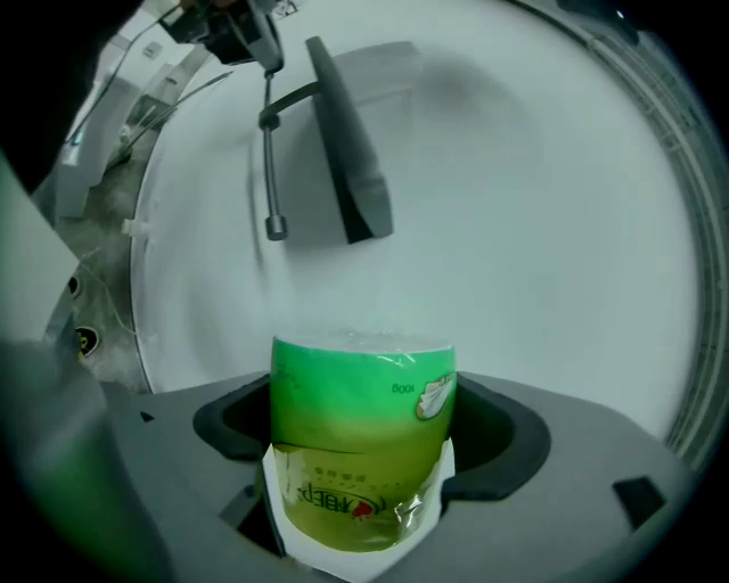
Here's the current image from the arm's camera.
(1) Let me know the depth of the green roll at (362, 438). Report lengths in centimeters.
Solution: 5.3cm
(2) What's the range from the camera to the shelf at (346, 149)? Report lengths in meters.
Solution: 0.083m
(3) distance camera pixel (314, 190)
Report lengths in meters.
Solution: 0.189m
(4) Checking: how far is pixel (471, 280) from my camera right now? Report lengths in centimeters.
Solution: 15.8cm
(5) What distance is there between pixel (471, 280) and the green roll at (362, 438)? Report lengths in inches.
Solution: 6.5in
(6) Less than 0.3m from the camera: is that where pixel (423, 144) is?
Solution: Yes
